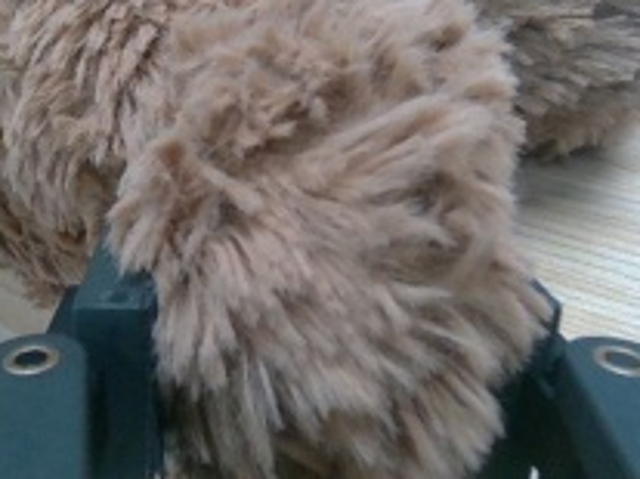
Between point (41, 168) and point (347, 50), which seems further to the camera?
point (41, 168)

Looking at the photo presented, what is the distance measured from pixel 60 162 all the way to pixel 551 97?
0.404 ft

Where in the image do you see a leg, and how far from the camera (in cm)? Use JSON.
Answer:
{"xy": [316, 288], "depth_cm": 7.1}

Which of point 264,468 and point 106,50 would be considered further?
point 106,50

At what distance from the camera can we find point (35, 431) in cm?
5.8

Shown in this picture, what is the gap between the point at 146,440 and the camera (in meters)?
0.074

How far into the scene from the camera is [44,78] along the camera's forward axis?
9.9cm

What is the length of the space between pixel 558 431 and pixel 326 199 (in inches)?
1.37

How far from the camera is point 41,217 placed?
0.118m

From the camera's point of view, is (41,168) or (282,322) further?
(41,168)

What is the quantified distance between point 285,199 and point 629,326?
11.4cm

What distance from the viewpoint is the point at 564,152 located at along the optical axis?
7.67 inches

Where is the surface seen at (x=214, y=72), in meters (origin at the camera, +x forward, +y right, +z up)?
(0.080, -0.013, 0.020)

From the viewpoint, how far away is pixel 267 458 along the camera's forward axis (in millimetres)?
71

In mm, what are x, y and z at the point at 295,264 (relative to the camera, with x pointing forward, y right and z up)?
(71, -3, -3)

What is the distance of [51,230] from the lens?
0.119 metres

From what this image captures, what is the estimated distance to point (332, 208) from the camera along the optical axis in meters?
0.074

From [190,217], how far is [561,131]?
0.137 metres
